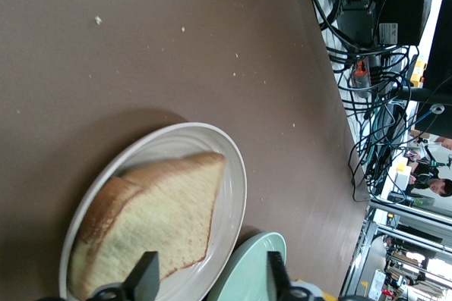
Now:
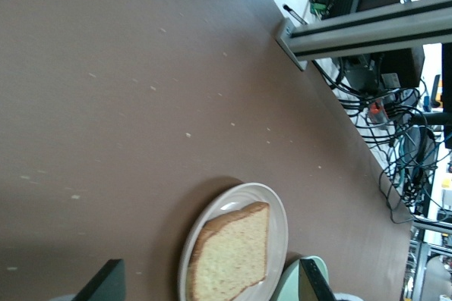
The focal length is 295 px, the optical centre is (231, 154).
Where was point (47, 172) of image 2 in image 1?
out of view
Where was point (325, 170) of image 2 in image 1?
[299, 131]
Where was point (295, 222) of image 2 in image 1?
[256, 189]
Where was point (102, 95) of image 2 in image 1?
out of view
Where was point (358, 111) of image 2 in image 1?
[343, 67]
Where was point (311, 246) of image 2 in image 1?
[271, 220]
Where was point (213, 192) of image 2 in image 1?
[141, 130]
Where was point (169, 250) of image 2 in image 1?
[49, 213]
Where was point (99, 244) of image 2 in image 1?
out of view
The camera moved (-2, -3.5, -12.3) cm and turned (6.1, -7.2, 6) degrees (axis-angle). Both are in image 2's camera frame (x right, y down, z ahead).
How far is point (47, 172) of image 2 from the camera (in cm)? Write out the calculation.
Match in image 1: out of view, so can't triangulate
Estimated depth ≈ 22.6 cm
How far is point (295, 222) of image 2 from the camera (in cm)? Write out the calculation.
Match in image 1: (256, 189)
Lens distortion: small
Without the rotation = (256, 189) rotated by (-6.1, 7.2, -6) degrees = (300, 217)
Shift in x = 300 - 295 = 5 px, too small to triangulate
Estimated depth ≈ 51.9 cm
